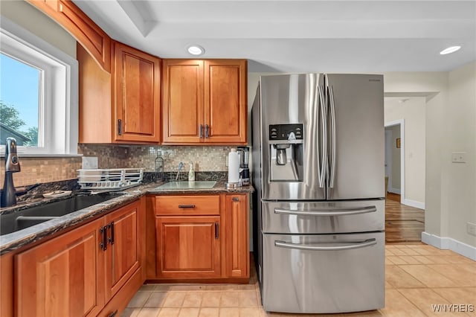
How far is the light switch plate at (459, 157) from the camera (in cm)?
246.7
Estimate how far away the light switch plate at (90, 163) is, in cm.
197.2
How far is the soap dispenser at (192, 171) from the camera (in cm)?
243.2
